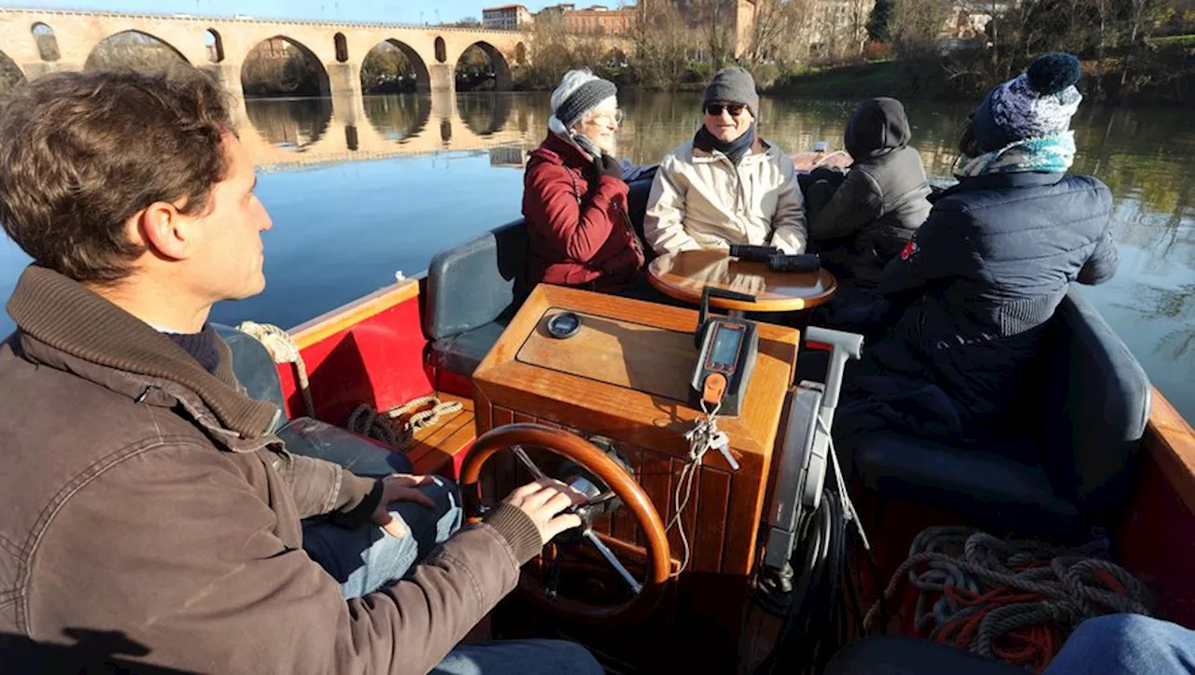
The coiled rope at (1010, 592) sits 1.41 metres from the camera.
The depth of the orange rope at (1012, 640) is 1.31 metres.
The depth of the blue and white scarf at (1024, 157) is 1.61 metres.
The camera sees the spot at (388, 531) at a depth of 1.38 metres.
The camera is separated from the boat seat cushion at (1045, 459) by 1.65 metres.
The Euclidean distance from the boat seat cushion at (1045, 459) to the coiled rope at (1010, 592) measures 0.37 metres.
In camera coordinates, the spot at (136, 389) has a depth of 0.83 metres.
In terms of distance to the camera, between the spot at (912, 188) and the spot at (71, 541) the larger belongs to the spot at (912, 188).
